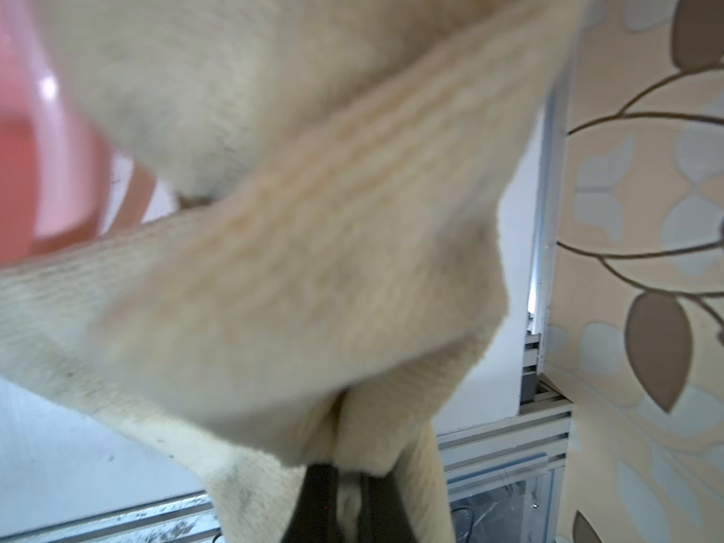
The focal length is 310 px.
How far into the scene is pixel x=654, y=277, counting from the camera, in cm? 32.3 centimeters from the camera.
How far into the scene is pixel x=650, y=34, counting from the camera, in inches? Around 12.3 inches.
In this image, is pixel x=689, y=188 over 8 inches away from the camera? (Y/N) Y
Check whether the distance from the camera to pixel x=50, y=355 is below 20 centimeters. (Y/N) Y
